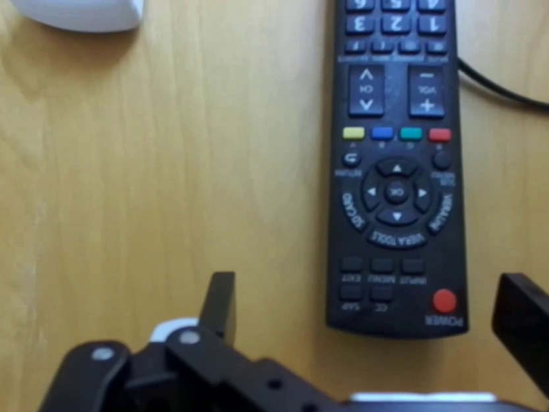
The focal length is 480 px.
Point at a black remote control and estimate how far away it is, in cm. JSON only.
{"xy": [398, 258], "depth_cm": 16.6}
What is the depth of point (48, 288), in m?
0.199
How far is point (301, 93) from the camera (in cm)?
21.4
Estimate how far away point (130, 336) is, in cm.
19.1
